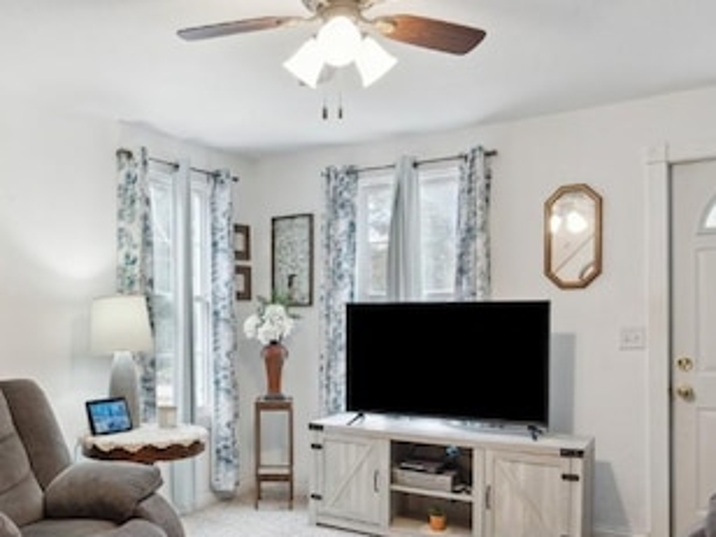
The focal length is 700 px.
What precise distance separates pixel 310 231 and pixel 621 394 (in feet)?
7.40

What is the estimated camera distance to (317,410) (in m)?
4.88

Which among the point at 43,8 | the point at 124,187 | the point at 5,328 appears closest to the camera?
the point at 43,8

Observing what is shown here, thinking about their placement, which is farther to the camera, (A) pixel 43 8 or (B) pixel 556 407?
(B) pixel 556 407

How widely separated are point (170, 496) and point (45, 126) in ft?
7.84

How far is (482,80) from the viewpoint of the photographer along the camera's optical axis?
3.72 meters

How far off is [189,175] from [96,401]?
172 centimetres

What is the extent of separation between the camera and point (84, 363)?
12.4 ft

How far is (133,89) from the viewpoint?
140 inches

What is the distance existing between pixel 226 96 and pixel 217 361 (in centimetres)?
183

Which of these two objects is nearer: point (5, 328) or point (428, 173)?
point (5, 328)

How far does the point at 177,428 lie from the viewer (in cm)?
357

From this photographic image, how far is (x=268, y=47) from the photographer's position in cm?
313

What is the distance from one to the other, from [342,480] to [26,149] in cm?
261

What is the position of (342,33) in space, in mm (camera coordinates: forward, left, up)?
(2307, 65, 728)

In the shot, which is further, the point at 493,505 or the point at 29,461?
the point at 493,505

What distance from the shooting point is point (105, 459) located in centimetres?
327

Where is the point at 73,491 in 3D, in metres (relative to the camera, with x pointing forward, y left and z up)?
(2.78, 1.23, -0.96)

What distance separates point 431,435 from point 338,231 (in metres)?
1.56

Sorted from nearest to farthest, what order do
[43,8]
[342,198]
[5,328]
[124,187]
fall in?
[43,8]
[5,328]
[124,187]
[342,198]

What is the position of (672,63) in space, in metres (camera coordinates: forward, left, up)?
(3.65, -1.44, 0.93)

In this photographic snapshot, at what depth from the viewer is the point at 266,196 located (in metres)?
5.21

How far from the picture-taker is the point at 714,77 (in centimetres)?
389
